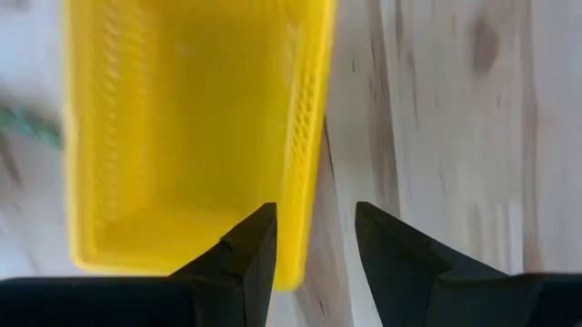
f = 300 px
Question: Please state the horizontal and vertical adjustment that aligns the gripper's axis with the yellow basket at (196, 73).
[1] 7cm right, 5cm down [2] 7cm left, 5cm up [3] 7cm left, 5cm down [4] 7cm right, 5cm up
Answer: [2] 7cm left, 5cm up

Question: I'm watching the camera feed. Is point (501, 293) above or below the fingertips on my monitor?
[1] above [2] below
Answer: [2] below

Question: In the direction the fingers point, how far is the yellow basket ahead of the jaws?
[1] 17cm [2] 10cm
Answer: [2] 10cm

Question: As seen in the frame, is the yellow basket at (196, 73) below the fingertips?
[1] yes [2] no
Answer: [2] no

